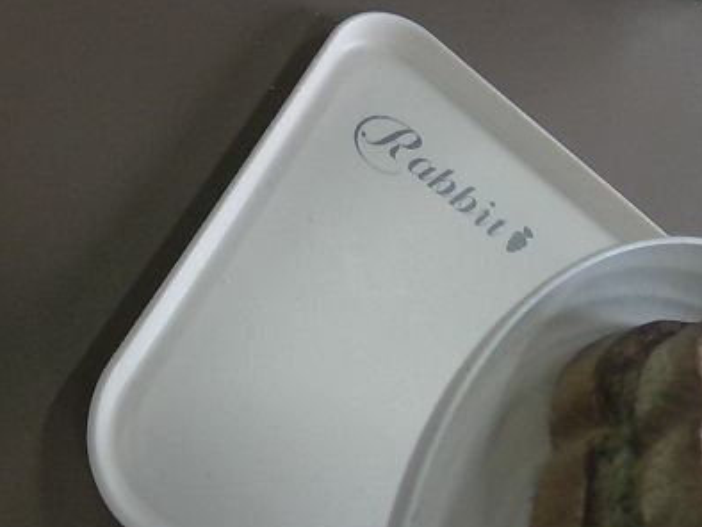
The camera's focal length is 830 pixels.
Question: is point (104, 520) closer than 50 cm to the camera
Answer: Yes.

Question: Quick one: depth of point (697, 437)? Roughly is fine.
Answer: The distance between the camera and point (697, 437) comes out to 16 cm.

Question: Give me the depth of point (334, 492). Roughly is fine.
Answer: The camera sees point (334, 492) at a depth of 28 cm.

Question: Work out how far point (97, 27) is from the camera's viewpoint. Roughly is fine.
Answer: Along the camera's viewing axis, point (97, 27) is 29 cm out.

